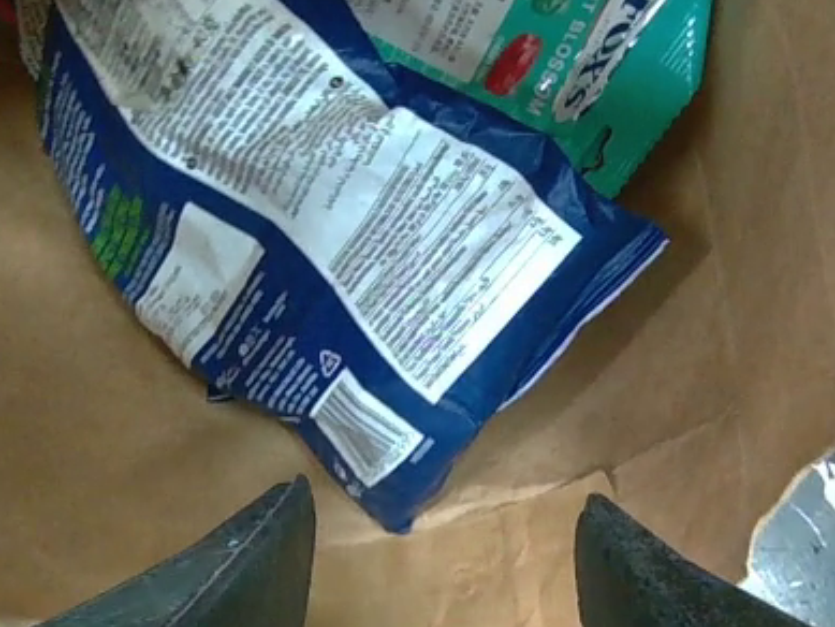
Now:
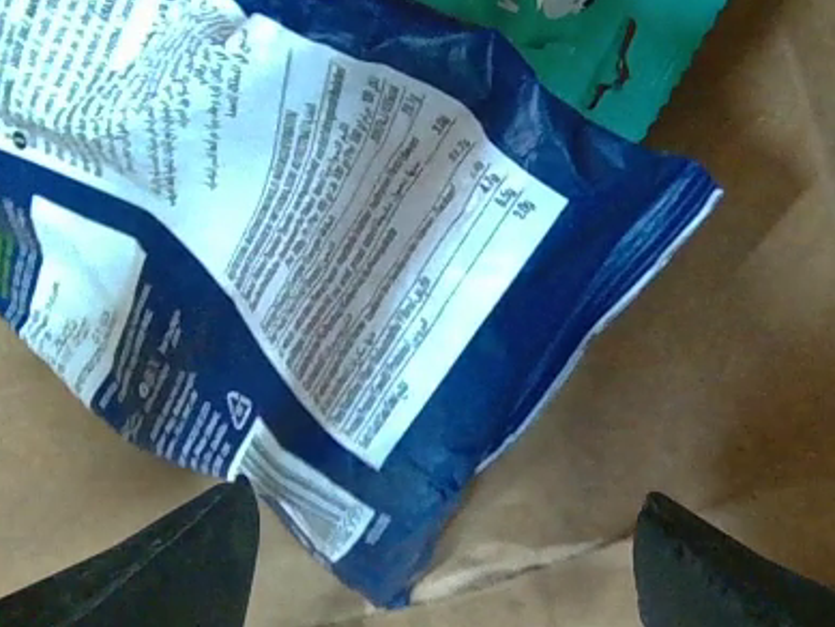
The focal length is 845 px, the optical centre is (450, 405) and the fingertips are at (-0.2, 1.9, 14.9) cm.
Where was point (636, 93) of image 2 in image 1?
[608, 174]
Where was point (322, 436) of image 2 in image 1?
[396, 380]
